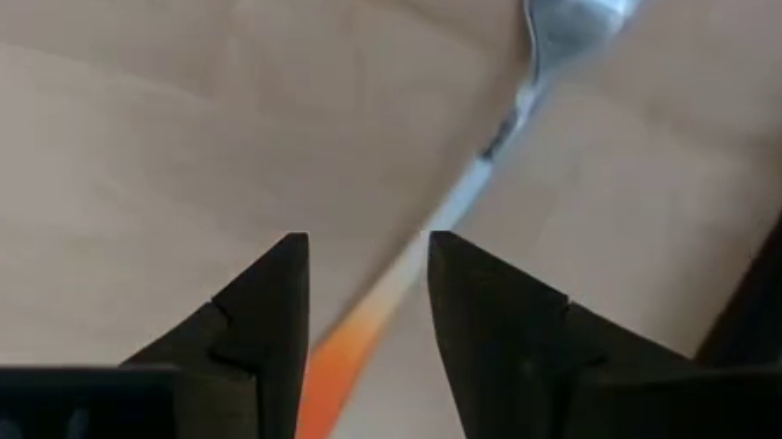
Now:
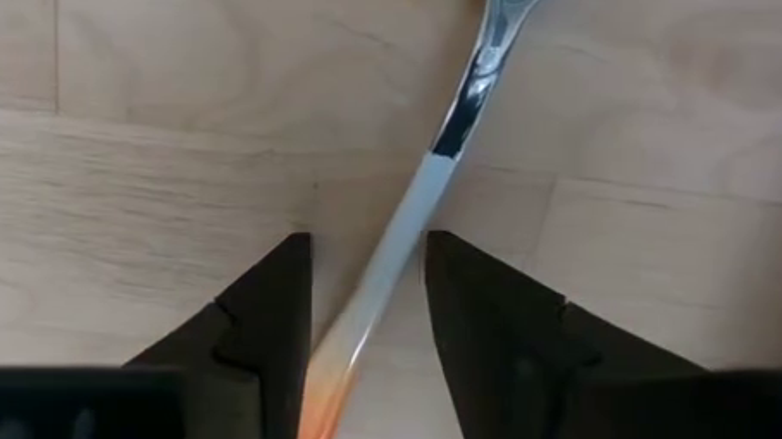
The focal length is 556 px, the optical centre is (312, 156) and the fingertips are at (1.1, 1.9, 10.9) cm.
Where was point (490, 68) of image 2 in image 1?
[526, 106]
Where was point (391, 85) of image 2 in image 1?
[456, 108]
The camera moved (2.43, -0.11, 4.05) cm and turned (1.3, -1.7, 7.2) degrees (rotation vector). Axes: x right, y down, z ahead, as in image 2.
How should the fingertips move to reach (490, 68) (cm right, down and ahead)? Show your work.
In image 1: (526, 106)
Lens distortion: small
With the camera's turn undone = (526, 106) rotated by (-1.3, 1.7, -7.2) degrees = (537, 90)
Shift in x = 537 - 490 = 47 px
Pixels from centre = 537 - 312 = 225 px
Depth = (focal length * move right - pixels from centre * move ahead) / shift = (556 * 2.43 - 225 * 4.05) / 47 = (1351.08 - 911.25) / 47 = 439.83 / 47 = 9.4 cm
Right of the camera = (x - centre x) * depth / focal length = (490 - 312) * 9.4 / 556 = 3.0 cm
Down from the camera = (y - centre y) * depth / focal length = (68 - 156) * 9.4 / 556 = -1.5 cm
From the fingertips = (right, down, depth) - fingertips = (3.0, -1.5, 9.4) - (1.1, 1.9, 10.9) = (1.9, -3.4, -1.5) cm
Between the fingers? no
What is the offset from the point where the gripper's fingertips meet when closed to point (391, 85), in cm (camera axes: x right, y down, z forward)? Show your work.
In image 1: (456, 108)
Lens distortion: small
With the camera's turn undone = (456, 108) rotated by (-1.3, 1.7, -7.2) degrees = (467, 102)
Shift in x = 467 - 391 = 76 px
Pixels from centre = 467 - 312 = 155 px
Depth = (focal length * move right - pixels from centre * move ahead) / shift = (556 * 2.43 - 155 * 4.05) / 76 = (1351.08 - 627.75) / 76 = 723.33 / 76 = 9.5 cm
Right of the camera = (x - centre x) * depth / focal length = (391 - 312) * 9.5 / 556 = 1.3 cm
Down from the camera = (y - centre y) * depth / focal length = (85 - 156) * 9.5 / 556 = -1.2 cm
From the fingertips = (right, down, depth) - fingertips = (1.3, -1.2, 9.5) - (1.1, 1.9, 10.9) = (0.2, -3.1, -1.4) cm
Between the fingers? no
